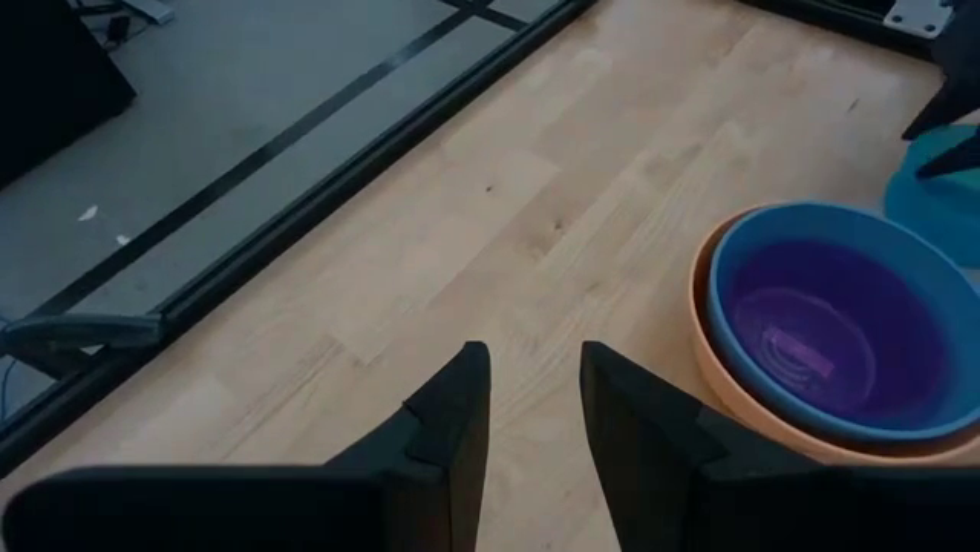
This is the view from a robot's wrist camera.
How far ahead of the fingertips is the orange bowl @ (x=720, y=385), measured along the gripper's pointing direction? Use cm. Just the number.
14.7
Determine if the blue bowl @ (x=766, y=247) is positioned left of the end effector. Write 1 for yes and 0 for no.
0
Distance the end effector must still advance to draw even with the blue bowl @ (x=766, y=247)? Use cm. Just the number.
23.1
To get the tool pointing straight at the orange bowl @ (x=720, y=385), which way do I go and by how much? Use cm. Just the number. Use signs: + is left and down.
(-11.8, +9.6)
Looking down the gripper's axis, how far ahead of the tips is the purple bowl @ (x=812, y=313)? Use cm. Just the number.
22.3
left shift needed to align gripper with the purple bowl @ (x=812, y=313)? Write 1 for yes and 0 for no.
0
